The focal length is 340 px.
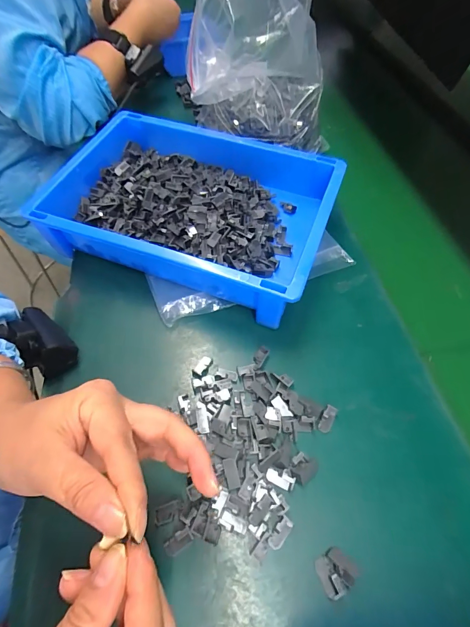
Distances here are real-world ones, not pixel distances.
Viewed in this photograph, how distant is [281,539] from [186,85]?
0.669 meters

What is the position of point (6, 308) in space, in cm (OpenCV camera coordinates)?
(-20.3, -0.5, 29.6)

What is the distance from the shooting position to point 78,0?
573 mm

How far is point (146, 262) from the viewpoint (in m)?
0.346

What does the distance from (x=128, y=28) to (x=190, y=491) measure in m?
0.962

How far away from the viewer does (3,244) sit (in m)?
0.996

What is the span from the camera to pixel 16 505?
1.034 feet

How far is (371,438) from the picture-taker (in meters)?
0.303

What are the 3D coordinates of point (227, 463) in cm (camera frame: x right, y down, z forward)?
(-0.6, 11.5, 27.7)

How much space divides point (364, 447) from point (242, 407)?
10.7 centimetres

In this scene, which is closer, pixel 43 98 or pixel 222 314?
pixel 222 314

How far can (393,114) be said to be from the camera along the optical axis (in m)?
0.707

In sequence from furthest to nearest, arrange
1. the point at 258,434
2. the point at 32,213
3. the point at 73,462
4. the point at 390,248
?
the point at 390,248
the point at 32,213
the point at 258,434
the point at 73,462

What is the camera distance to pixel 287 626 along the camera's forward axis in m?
0.244

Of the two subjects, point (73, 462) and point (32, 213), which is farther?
point (32, 213)

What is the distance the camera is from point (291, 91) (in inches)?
15.03

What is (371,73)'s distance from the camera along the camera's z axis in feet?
2.304

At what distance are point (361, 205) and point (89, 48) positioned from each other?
49.0cm

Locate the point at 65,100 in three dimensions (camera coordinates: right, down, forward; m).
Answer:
(-0.246, -0.311, 0.464)

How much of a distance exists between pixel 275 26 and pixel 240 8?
10.6 cm

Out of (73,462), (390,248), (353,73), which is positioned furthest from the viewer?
(353,73)

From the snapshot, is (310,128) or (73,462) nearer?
(73,462)

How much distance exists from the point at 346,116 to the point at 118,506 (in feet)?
2.279
